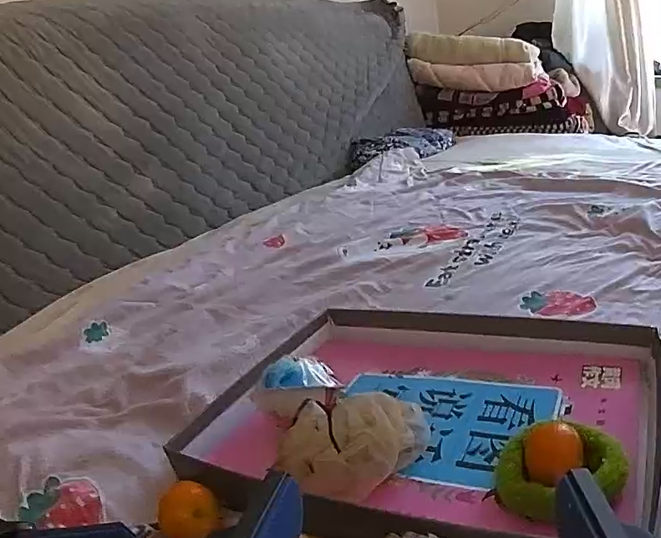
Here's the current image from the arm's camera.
Which of the point at [159, 407] and the point at [486, 266] is at the front, depth-wise?
Answer:
the point at [159, 407]
camera distance: the point at [226, 133] less than the point at [217, 438]?
Answer:
nope
Of the two, the point at [471, 364] and the point at [334, 294], which is closest to the camera?
Answer:
the point at [471, 364]
